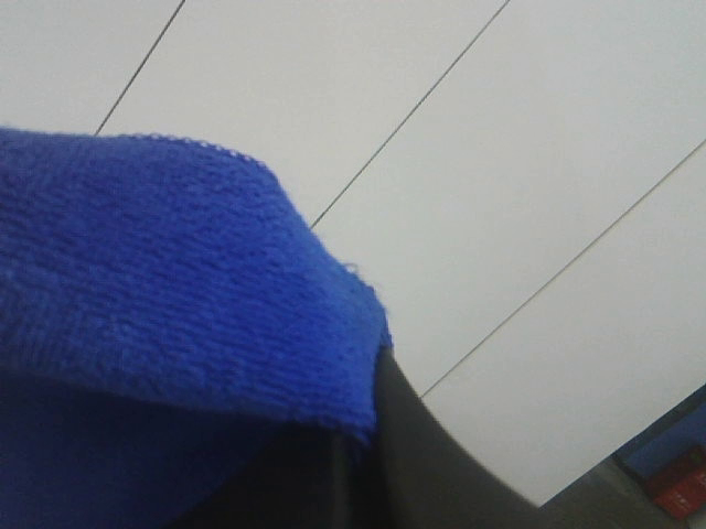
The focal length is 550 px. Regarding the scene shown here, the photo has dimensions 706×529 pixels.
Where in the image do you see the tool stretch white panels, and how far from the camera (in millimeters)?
(519, 165), 867 millimeters

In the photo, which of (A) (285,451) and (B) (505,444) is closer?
(A) (285,451)

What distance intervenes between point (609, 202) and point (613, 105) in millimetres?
149

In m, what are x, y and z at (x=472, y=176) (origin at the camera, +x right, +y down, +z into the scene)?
(0.191, -0.109, 0.880)

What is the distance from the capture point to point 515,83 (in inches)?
32.42

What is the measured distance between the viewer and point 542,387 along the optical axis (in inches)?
39.55

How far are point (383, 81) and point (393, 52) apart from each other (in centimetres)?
4.3

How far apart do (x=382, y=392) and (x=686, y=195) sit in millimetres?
920

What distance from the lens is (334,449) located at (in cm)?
7.8

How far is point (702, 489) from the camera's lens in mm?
2072

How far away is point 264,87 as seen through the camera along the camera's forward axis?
887mm

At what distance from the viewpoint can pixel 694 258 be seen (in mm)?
889

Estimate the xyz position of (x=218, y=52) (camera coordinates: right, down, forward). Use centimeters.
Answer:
(-21.4, -30.9, 88.6)

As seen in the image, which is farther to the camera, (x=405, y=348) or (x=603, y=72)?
(x=405, y=348)

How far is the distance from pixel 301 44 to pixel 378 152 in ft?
0.67

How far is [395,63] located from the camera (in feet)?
2.75

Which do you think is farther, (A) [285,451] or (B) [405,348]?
(B) [405,348]

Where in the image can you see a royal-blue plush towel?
(167, 287)

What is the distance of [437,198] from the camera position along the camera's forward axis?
0.90 meters
